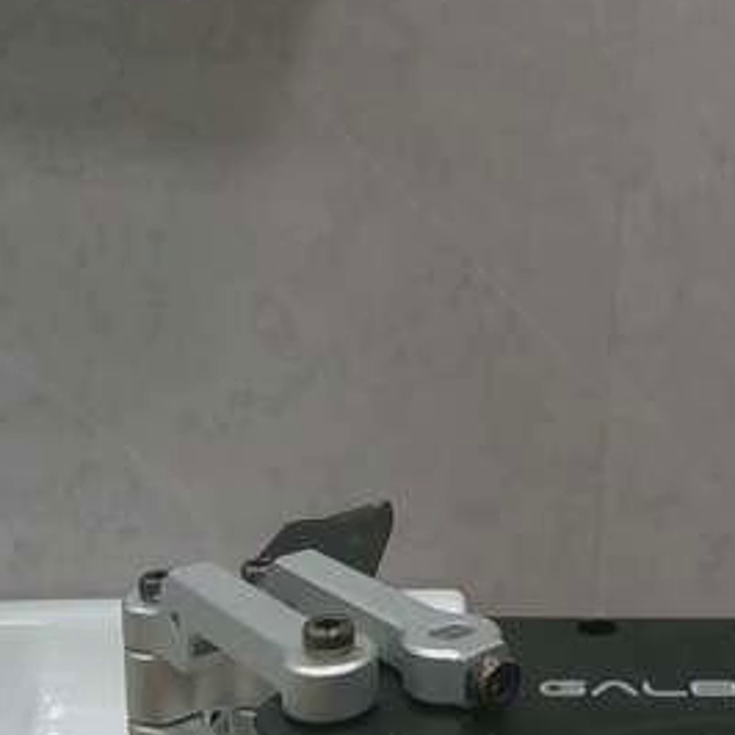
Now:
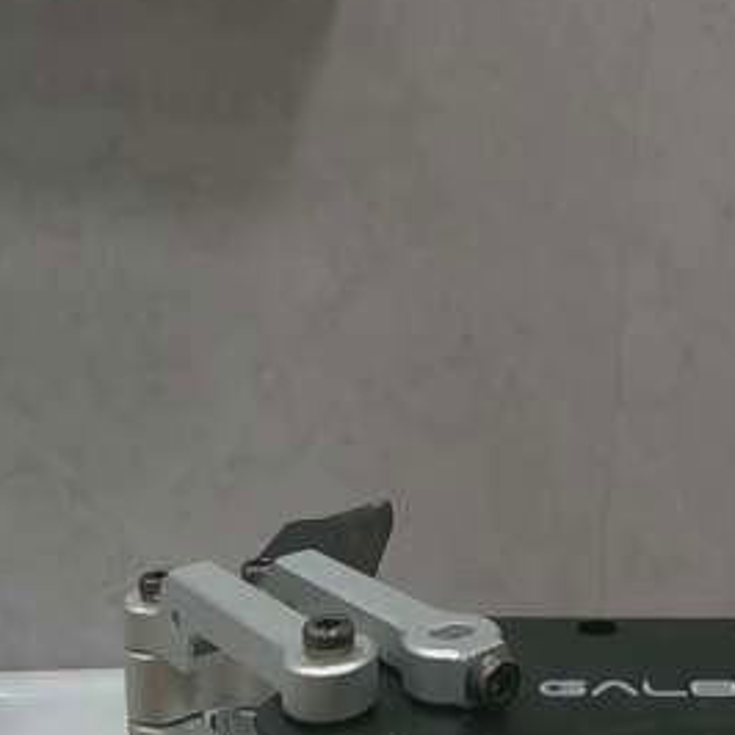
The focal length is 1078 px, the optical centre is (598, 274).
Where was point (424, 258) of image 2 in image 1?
[420, 198]
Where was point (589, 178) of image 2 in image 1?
[584, 118]
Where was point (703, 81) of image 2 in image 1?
[696, 22]
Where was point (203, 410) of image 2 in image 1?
[205, 347]
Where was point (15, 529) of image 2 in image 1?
[23, 462]
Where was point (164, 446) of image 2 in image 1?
[167, 382]
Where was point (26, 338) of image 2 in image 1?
[30, 276]
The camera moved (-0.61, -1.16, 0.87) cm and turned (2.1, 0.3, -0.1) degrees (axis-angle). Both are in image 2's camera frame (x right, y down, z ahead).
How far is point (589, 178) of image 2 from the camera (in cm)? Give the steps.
Same point in image 1: (584, 118)
Lens distortion: small
With the camera's turn undone = (584, 118) rotated by (-2.1, -0.3, 0.1) degrees = (579, 158)
Disparity in y = 158 − 178 = -20 px
Pixels from centre = 158 − 274 = -116 px
Depth = (focal length × move down − pixels from centre × move ahead) / disparity = (1078 × (-1.16) − (-116) × 0.87) / (-20) = (-1250.48 − (-100.92)) / (-20) = -1149.56 / (-20) = 57.5 cm
